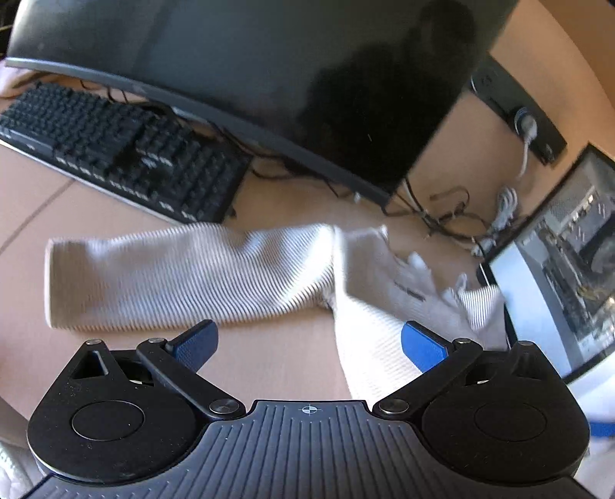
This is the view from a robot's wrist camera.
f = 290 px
point 250,388 distance from viewpoint: 21.4 centimeters
dist point 250,388 to point 433,315: 26.9 centimeters
point 180,88 distance from point 350,195: 34.2 centimeters
farther target (point 433,315, point 167,199): point 433,315
estimated 3D distance, point 220,63 to point 302,321: 29.6 centimeters
point 302,321 depth: 28.5 centimeters
